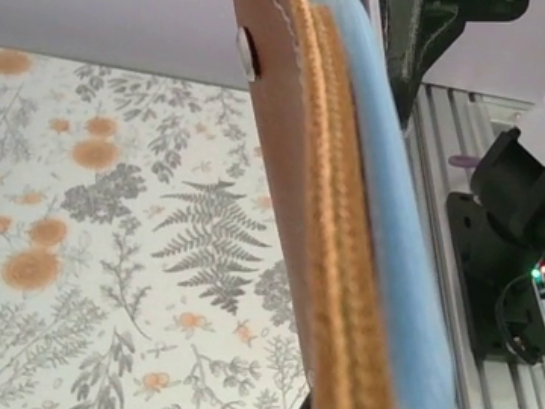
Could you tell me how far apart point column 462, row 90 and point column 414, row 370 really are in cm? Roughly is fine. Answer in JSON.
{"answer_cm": 83}
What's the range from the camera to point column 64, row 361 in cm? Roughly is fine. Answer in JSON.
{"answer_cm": 49}
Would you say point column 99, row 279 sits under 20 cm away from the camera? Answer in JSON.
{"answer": false}
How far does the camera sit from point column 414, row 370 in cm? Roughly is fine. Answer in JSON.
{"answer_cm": 6}
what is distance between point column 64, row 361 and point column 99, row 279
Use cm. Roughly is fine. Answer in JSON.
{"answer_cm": 8}
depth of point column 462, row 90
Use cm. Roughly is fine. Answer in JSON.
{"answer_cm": 84}
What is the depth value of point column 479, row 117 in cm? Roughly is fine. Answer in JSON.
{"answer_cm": 80}
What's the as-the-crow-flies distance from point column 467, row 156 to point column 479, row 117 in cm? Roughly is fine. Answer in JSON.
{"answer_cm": 11}
